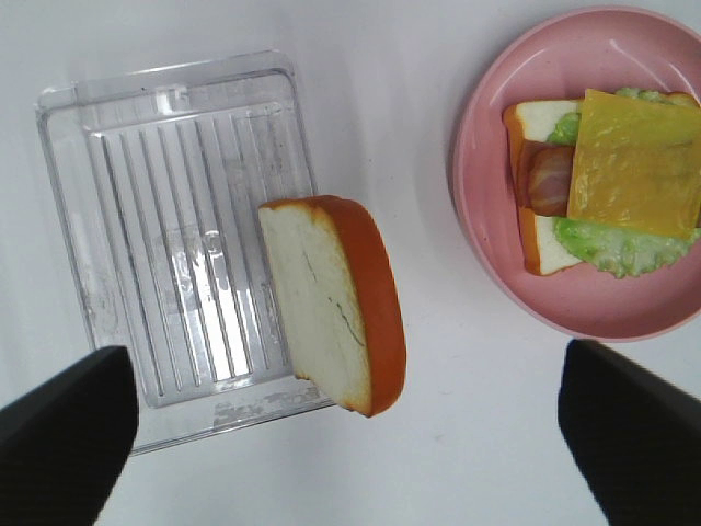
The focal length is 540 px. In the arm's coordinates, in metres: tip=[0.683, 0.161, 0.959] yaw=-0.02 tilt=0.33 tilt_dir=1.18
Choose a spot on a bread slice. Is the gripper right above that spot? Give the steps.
Bread slice: at (326, 256)
Spot straight below the gripper: (305, 287)
Error right in the picture ≈ 0.007 m
Error up in the picture ≈ 0.017 m
Picture right, in the arm's axes = (cos(yaw), sin(yaw)) = (cos(-0.02), sin(-0.02)) = (1.000, -0.020)
Picture up, in the arm's axes = (-sin(yaw), cos(yaw)) = (0.020, 1.000)
Move = error right · picture right + error up · picture up = 0.007 · (1.000, -0.020) + 0.017 · (0.020, 1.000) = (0.007, 0.017) m
Target = tip + move = (0.683, 0.161) + (0.007, 0.017) = (0.690, 0.178) m
Distance to move = √(0.007² + 0.017²) = 0.018 m
Lined up (within 0.02 m)? 0.018 < 0.02, so yes
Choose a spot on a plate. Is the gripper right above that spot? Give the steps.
Plate: at (602, 48)
Spot straight below the gripper: (305, 287)
Error right in the picture ≈ 0.199 m
Error up in the picture ≈ 0.146 m
Picture right, in the arm's axes = (cos(yaw), sin(yaw)) = (cos(-0.02), sin(-0.02)) = (1.000, -0.020)
Picture up, in the arm's axes = (-sin(yaw), cos(yaw)) = (0.020, 1.000)
Move = error right · picture right + error up · picture up = 0.199 · (1.000, -0.020) + 0.146 · (0.020, 1.000) = (0.202, 0.142) m
Target = tip + move = (0.683, 0.161) + (0.202, 0.142) = (0.885, 0.303) m
Distance to move = √(0.202² + 0.142²) = 0.247 m
Lined up (within 0.02 m)? 0.247 ≥ 0.02, so no
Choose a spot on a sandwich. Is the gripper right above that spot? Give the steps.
Sandwich: at (605, 163)
Spot straight below the gripper: (305, 287)
Error right in the picture ≈ 0.185 m
Error up in the picture ≈ 0.069 m
Picture right, in the arm's axes = (cos(yaw), sin(yaw)) = (cos(-0.02), sin(-0.02)) = (1.000, -0.020)
Picture up, in the arm's axes = (-sin(yaw), cos(yaw)) = (0.020, 1.000)
Move = error right · picture right + error up · picture up = 0.185 · (1.000, -0.020) + 0.069 · (0.020, 1.000) = (0.186, 0.065) m
Target = tip + move = (0.683, 0.161) + (0.186, 0.065) = (0.869, 0.226) m
Distance to move = √(0.186² + 0.065²) = 0.197 m
Lined up (within 0.02 m)? 0.197 ≥ 0.02, so no
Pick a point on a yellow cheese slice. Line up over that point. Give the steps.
Yellow cheese slice: at (636, 169)
Spot straight below the gripper: (305, 287)
Error right in the picture ≈ 0.206 m
Error up in the picture ≈ 0.065 m
Picture right, in the arm's axes = (cos(yaw), sin(yaw)) = (cos(-0.02), sin(-0.02)) = (1.000, -0.020)
Picture up, in the arm's axes = (-sin(yaw), cos(yaw)) = (0.020, 1.000)
Move = error right · picture right + error up · picture up = 0.206 · (1.000, -0.020) + 0.065 · (0.020, 1.000) = (0.207, 0.061) m
Target = tip + move = (0.683, 0.161) + (0.207, 0.061) = (0.890, 0.222) m
Distance to move = √(0.207² + 0.061²) = 0.216 m
Lined up to begin with (within 0.02 m)? 0.216 ≥ 0.02, so no
